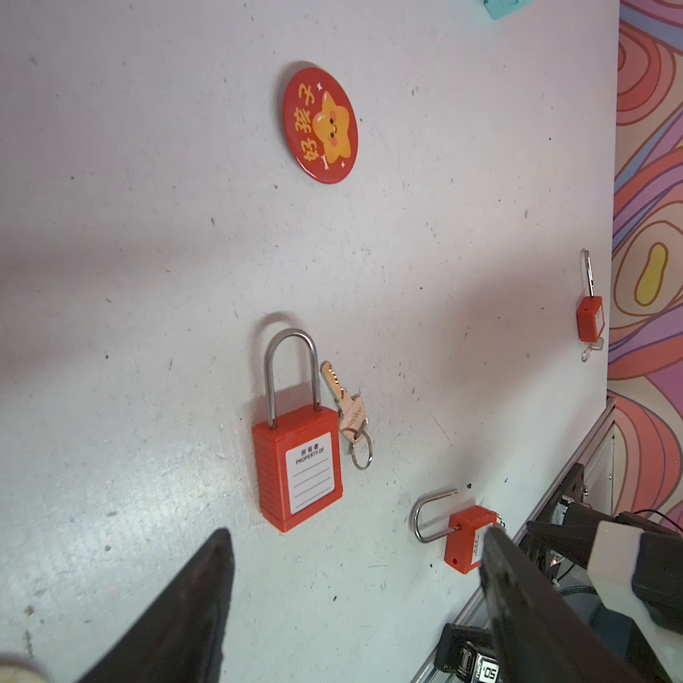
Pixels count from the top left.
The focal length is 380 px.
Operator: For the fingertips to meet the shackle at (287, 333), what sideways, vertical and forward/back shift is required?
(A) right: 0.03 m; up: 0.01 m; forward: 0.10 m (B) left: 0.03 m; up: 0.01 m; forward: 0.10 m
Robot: B
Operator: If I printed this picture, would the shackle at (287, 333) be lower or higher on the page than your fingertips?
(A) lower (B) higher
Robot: B
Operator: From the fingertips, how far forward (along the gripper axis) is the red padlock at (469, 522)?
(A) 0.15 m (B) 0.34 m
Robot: A
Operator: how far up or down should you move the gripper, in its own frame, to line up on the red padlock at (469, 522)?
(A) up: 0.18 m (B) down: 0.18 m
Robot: B
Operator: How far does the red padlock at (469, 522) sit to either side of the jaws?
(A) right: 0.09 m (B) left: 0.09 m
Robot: A
